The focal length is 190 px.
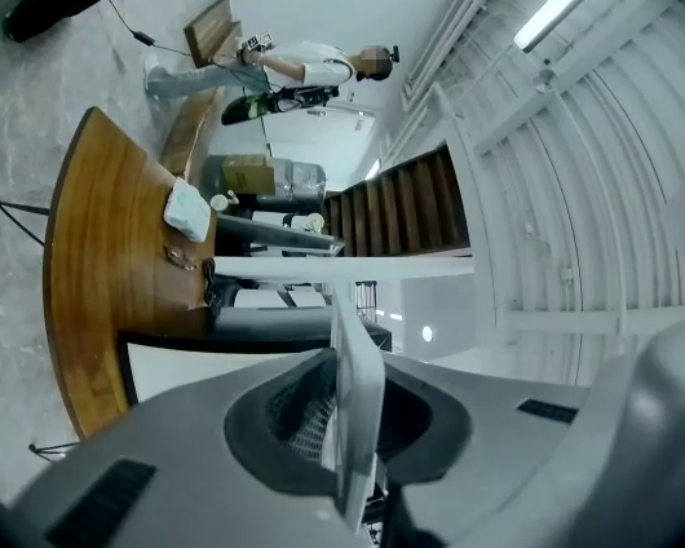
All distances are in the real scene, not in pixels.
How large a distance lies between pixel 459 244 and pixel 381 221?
1.133 m

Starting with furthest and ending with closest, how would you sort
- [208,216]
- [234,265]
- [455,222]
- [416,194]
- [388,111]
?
[388,111]
[416,194]
[455,222]
[234,265]
[208,216]

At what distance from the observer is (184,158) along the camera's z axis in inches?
38.58

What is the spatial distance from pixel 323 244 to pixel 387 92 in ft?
9.413

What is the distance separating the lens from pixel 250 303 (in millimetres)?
1469

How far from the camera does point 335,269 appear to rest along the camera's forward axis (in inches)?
56.15

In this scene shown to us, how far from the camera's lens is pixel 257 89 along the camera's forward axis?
808 millimetres

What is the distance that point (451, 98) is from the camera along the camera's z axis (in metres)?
1.683

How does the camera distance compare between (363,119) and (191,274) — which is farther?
(363,119)

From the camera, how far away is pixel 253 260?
1295 millimetres

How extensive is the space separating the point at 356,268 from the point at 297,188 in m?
1.354

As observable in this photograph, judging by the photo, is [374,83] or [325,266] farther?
[374,83]

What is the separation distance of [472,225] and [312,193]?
5.897ft

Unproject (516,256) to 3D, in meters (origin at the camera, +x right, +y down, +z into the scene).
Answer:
(1.600, -0.130, 1.457)

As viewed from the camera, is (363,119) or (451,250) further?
(363,119)

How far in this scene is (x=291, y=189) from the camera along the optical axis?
6.983 feet

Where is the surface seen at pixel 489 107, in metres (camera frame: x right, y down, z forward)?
(1.556, -1.689, 1.336)

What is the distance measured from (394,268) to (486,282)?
0.909 metres

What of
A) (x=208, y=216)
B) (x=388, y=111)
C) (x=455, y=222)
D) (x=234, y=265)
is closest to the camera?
(x=208, y=216)

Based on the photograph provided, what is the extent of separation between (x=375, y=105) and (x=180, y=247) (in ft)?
11.606

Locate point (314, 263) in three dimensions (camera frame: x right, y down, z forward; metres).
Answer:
(-0.200, -0.078, 1.393)

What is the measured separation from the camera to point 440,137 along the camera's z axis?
6.138 ft

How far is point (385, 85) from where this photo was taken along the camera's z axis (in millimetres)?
2134
